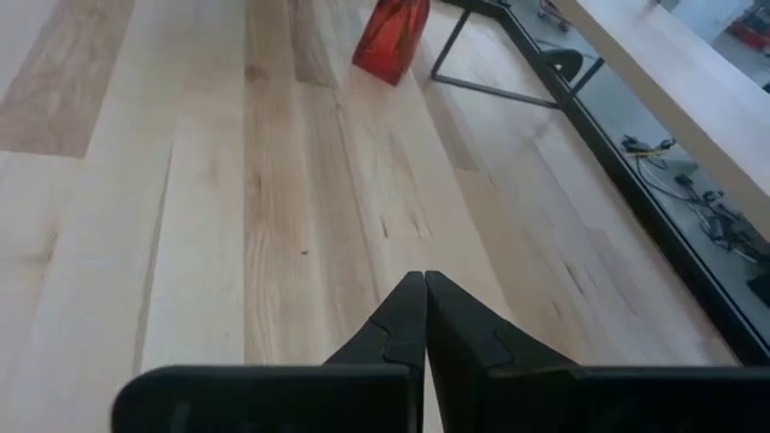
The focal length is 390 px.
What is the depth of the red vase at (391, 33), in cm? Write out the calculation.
True span ≈ 5.1 cm
Endpoints: (368, 23), (417, 45)
Apparent span = √((417 - 368)² + (45 - 23)²) = 54 px
Depth = focal length × true span / apparent span = 390 × 5.1 / 54 = 36.8 cm
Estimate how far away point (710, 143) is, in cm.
19.0
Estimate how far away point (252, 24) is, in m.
0.370
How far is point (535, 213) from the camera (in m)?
0.352
